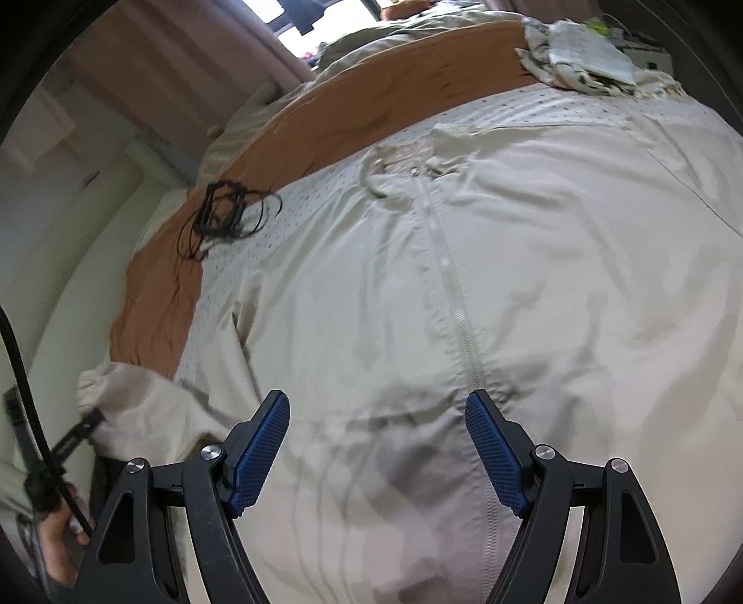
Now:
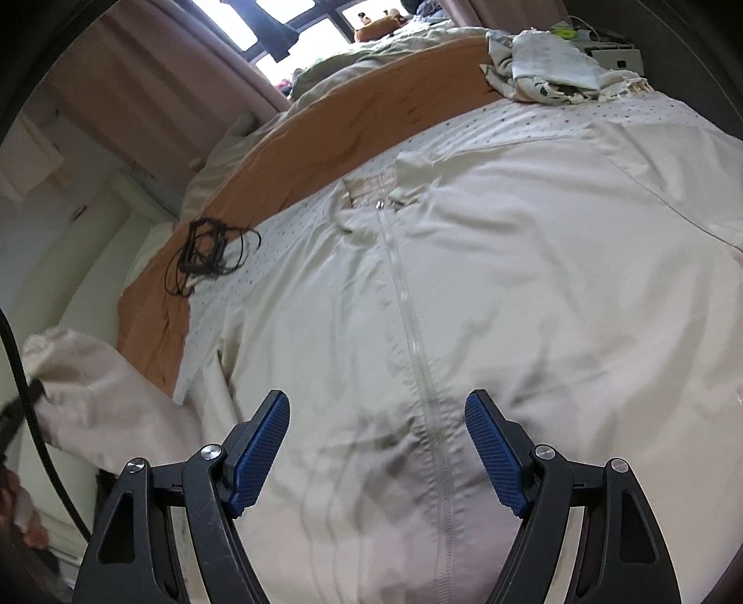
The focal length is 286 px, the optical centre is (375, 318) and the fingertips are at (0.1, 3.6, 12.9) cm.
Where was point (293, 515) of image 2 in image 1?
[311, 496]
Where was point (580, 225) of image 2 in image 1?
[623, 209]
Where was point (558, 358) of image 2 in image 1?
[607, 336]
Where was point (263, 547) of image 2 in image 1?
[275, 530]
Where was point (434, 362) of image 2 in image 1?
[479, 331]
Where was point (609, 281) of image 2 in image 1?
[653, 266]
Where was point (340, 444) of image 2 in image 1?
[369, 417]
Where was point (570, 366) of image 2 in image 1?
[619, 345]
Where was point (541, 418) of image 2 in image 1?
[590, 398]
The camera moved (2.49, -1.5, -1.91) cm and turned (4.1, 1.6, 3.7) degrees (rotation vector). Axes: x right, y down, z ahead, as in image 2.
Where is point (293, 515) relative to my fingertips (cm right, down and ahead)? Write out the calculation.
In image 1: (311, 496)
Lens distortion: too large to triangulate
Depth: about 19.5 cm
Right of the camera: about -7.0 cm
Down from the camera: about 16.9 cm
Offset = (right, down, depth) - fingertips = (-7.0, 16.9, 19.5) - (0.1, 3.6, 12.9) = (-7.1, 13.3, 6.6) cm
Between the fingers? no
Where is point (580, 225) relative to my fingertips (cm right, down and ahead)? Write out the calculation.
In image 1: (623, 209)
Lens distortion: too large to triangulate
Depth: about 20.4 cm
Right of the camera: about 19.0 cm
Down from the camera: about -8.6 cm
Offset = (right, down, depth) - fingertips = (19.0, -8.6, 20.4) - (0.1, 3.6, 12.9) = (18.9, -12.2, 7.5) cm
Between the fingers? no
